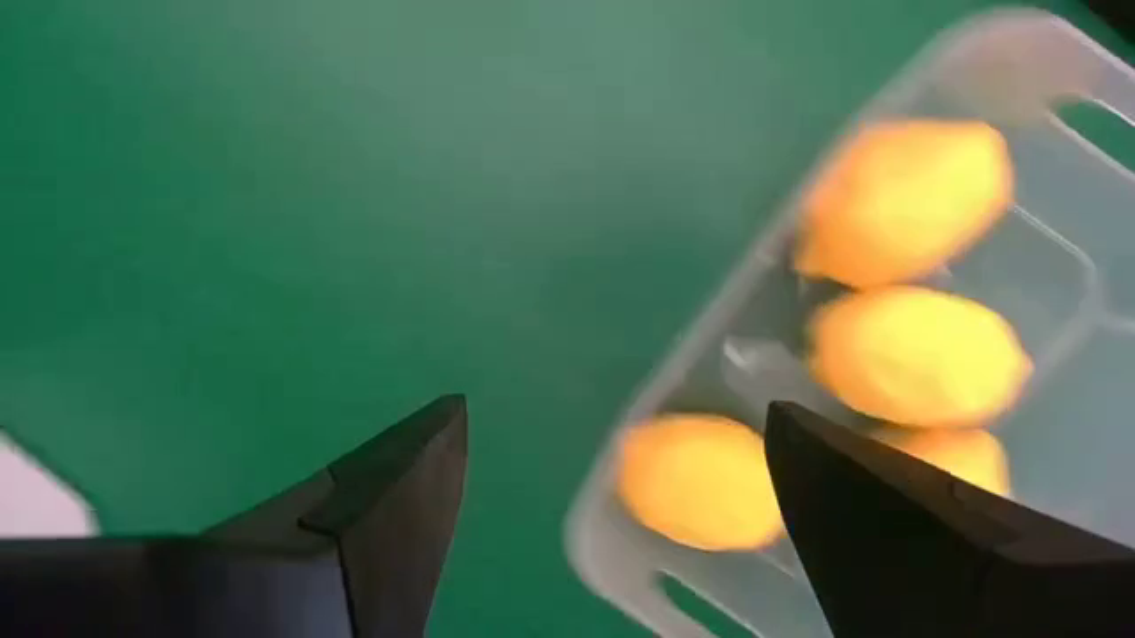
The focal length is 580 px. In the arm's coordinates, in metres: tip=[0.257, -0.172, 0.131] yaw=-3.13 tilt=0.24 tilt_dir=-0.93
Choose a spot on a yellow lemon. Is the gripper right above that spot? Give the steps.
Yellow lemon: pixel (908, 195)
Going straight down, the gripper lands at: (643, 314)
Offset right in the image: about 0.078 m
Offset up in the image: about 0.046 m
Image right, in the arm's axes = (cos(yaw), sin(yaw)) = (cos(-3.13), sin(-3.13)) = (-1.000, -0.012)
Image up, in the arm's axes = (-sin(yaw), cos(yaw)) = (0.012, -1.000)
Move = offset right * image right + offset up * image up = 0.078 * (-1.000, -0.012) + 0.046 * (0.012, -1.000) = (-0.077, -0.047) m
New position = tip + move = (0.257, -0.172) + (-0.077, -0.047) = (0.180, -0.219) m
Distance to move = sqrt((-0.077)^2 + (-0.047)^2) = 0.090 m
Lined up (within 0.02 m)? 0.090 >= 0.02, so no
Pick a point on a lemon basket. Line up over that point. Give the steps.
Lemon basket: pixel (1011, 68)
Going straight down, the gripper lands at: (643, 314)
Offset right in the image: about 0.130 m
Offset up in the image: about 0.094 m
Image right, in the arm's axes = (cos(yaw), sin(yaw)) = (cos(-3.13), sin(-3.13)) = (-1.000, -0.012)
Image up, in the arm's axes = (-sin(yaw), cos(yaw)) = (0.012, -1.000)
Move = offset right * image right + offset up * image up = 0.130 * (-1.000, -0.012) + 0.094 * (0.012, -1.000) = (-0.129, -0.096) m
New position = tip + move = (0.257, -0.172) + (-0.129, -0.096) = (0.128, -0.268) m
Distance to move = sqrt((-0.129)^2 + (-0.096)^2) = 0.161 m
Lined up before the move (within 0.02 m)? 0.161 >= 0.02, so no
